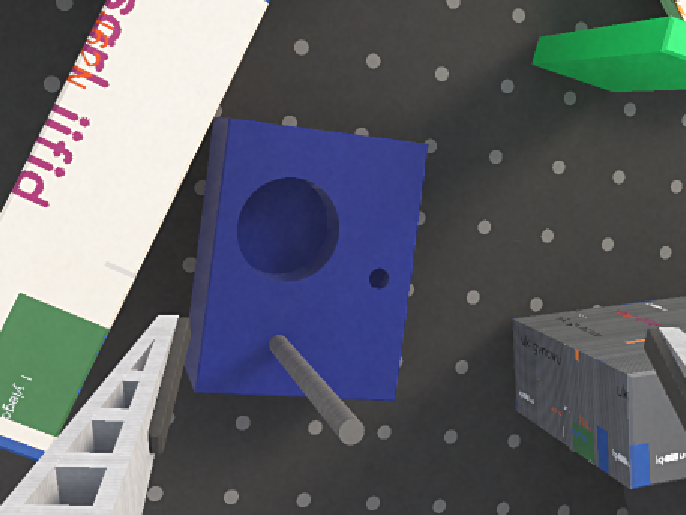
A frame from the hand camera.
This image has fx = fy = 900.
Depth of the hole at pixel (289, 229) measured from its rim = 0.5 inches
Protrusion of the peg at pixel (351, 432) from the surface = 2.6 inches
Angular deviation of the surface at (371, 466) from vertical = 90°
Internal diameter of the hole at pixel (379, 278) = 0.2 inches
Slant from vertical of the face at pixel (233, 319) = 90°
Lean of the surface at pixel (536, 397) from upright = 0°
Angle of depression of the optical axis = 71°
